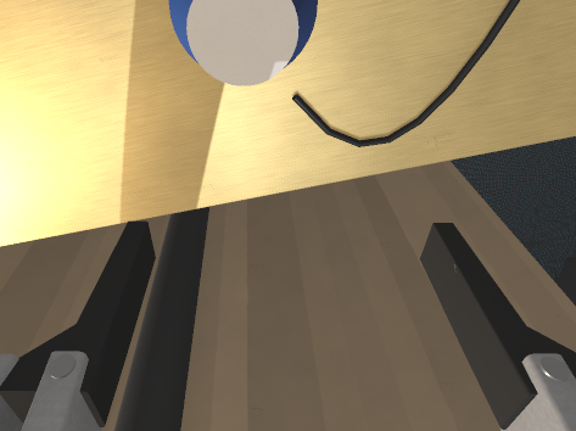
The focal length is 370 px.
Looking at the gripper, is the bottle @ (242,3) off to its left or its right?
left

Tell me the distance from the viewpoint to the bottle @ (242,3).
0.096 meters

